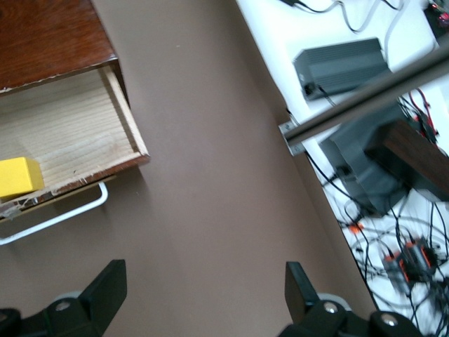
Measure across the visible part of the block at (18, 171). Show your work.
Physical span: about 5.4 cm
Edge pixels: (16, 157), (22, 195)
Span in pixels = sqrt((22 - 16)^2 + (195 - 157)^2) = 38 px
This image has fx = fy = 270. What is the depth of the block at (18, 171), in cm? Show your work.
Depth = focal length * physical span / span in pixels = 270 * 5.4 / 38 = 38.4 cm
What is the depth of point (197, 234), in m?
0.593
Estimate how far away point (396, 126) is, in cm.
61.7
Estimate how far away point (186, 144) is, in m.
0.614
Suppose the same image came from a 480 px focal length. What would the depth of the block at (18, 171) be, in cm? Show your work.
Depth = focal length * physical span / span in pixels = 480 * 5.4 / 38 = 68.2 cm
